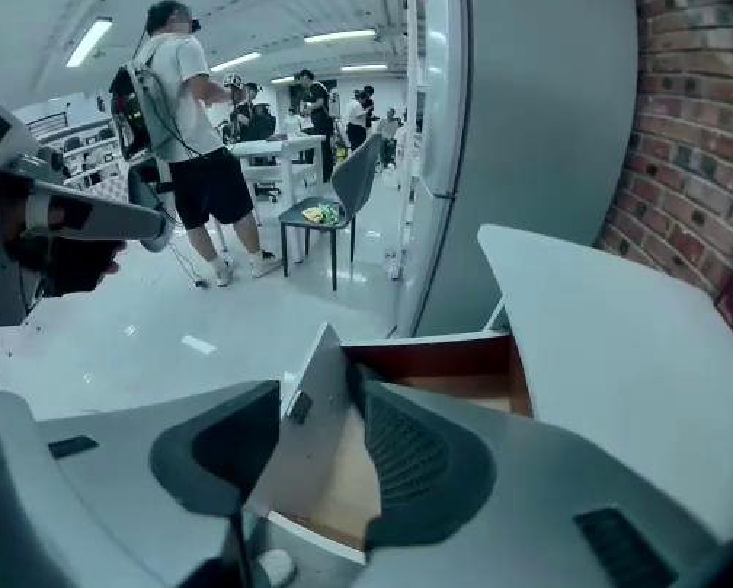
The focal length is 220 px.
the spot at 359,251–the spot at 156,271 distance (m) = 1.70
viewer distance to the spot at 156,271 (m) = 1.30
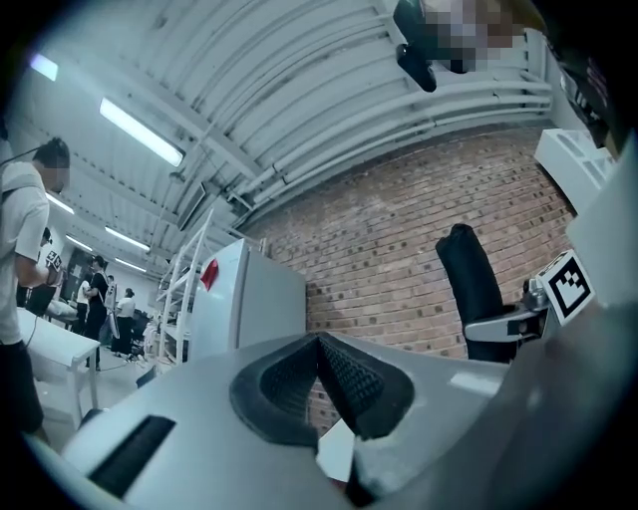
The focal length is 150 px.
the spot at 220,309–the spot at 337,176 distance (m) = 1.50
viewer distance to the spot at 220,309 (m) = 0.58
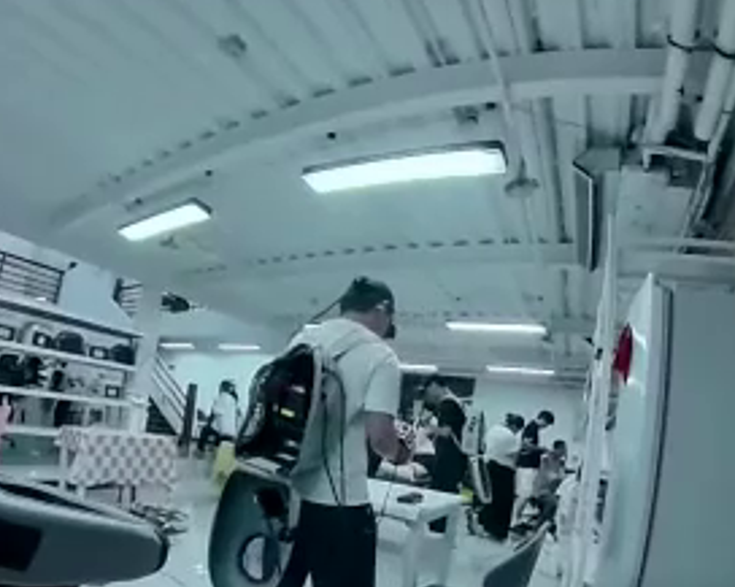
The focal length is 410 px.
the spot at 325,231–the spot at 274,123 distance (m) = 1.56
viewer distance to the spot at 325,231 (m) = 4.12
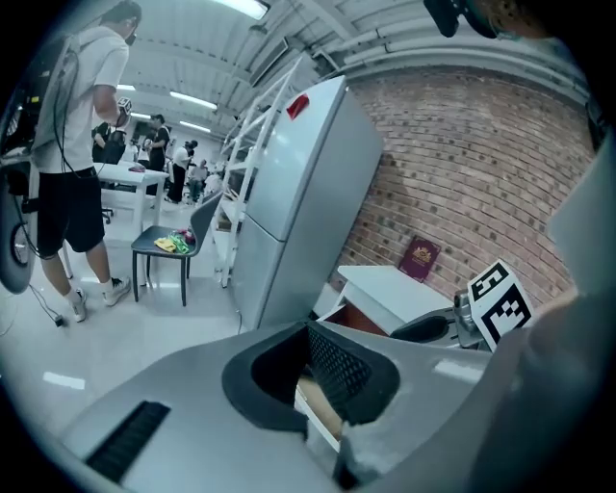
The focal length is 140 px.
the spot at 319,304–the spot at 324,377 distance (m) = 1.14
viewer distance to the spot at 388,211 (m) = 0.86
